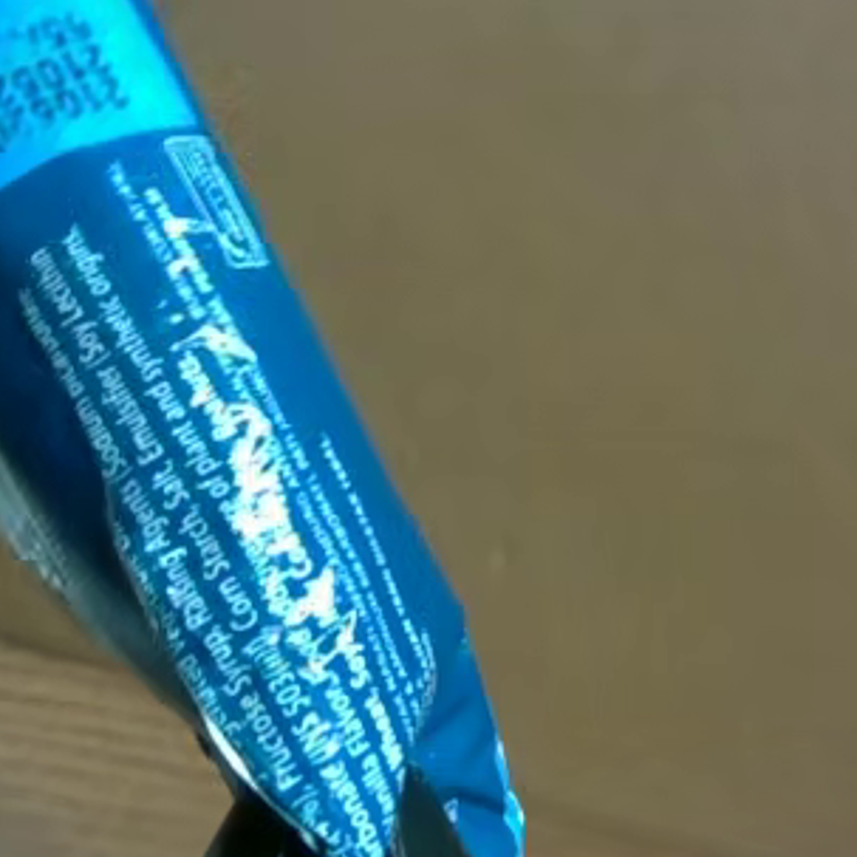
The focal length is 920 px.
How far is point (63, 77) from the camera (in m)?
0.073
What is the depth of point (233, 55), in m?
0.222
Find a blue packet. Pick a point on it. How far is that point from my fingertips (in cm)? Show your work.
Where the fingertips would meet: pixel (334, 814), depth ≈ 9.5 cm
Blue packet: pixel (35, 224), depth ≈ 7.2 cm
Forward = object depth - fingertip depth = 7.2 - 9.5 = -2.3 cm
Right of the fingertips ≈ -2.4 cm
Down from the fingertips ≈ -5.5 cm
Distance = √(forward² + right² + down²) = √((-2.3)² + (-2.4)² + (-5.5)²) = 6.4 cm
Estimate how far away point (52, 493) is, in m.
0.076
